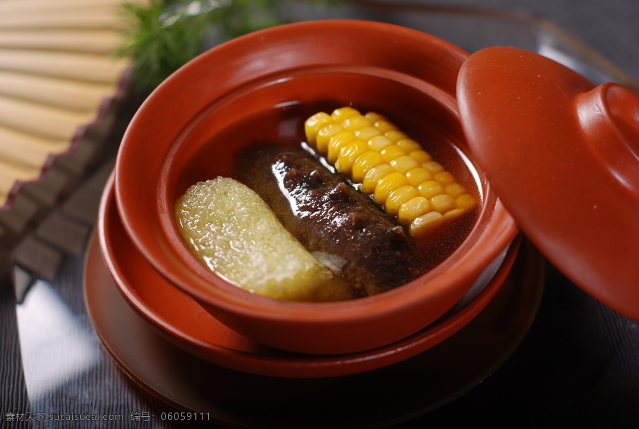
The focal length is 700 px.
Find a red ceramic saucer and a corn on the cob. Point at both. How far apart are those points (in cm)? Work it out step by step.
Red ceramic saucer: pixel (239, 346), depth ≈ 20.7 cm
Corn on the cob: pixel (389, 167), depth ≈ 23.9 cm
Difference in the image plane ≈ 7.3 cm
Depth difference = 23.9 - 20.7 = 3.2 cm
Distance = sqrt(difference in the image plane^2 + depth difference^2) = sqrt(7.3^2 + 3.2^2) = 8.0 cm
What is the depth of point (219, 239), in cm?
21.4
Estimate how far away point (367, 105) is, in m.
0.266
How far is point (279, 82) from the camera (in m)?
0.255
